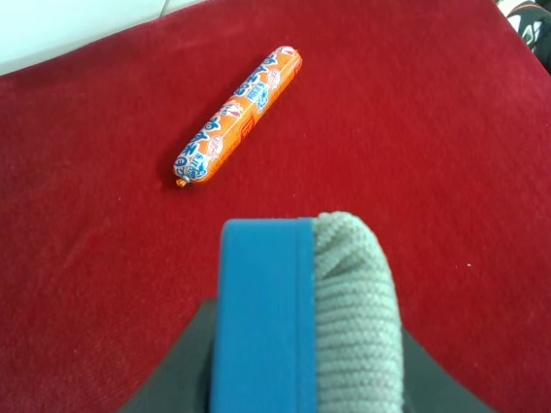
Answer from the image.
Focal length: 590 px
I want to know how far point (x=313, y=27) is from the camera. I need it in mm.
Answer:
568 mm
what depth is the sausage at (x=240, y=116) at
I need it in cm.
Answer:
45.3 cm
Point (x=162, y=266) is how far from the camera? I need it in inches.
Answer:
15.8 in
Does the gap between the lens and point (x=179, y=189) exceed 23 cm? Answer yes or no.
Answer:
yes
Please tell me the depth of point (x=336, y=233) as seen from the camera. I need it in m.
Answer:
0.090 m
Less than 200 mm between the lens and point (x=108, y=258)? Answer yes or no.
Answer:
no
